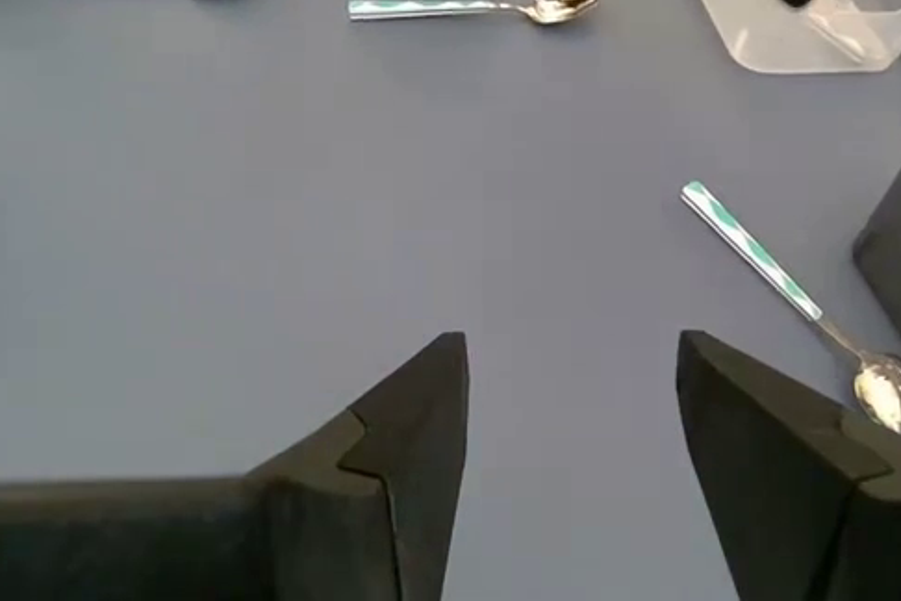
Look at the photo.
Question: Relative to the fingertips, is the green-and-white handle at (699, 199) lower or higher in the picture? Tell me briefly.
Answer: In the picture, the green-and-white handle at (699, 199) appears higher than the fingertips.

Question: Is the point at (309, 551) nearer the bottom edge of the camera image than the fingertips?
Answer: Yes.

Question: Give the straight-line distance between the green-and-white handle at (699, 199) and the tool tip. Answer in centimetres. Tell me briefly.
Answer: 25.7 centimeters from the fingertips.

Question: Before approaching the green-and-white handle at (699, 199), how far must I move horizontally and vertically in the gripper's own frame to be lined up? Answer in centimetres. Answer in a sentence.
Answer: It's 9.6 centimeters to the right and 2.8 centimeters down.

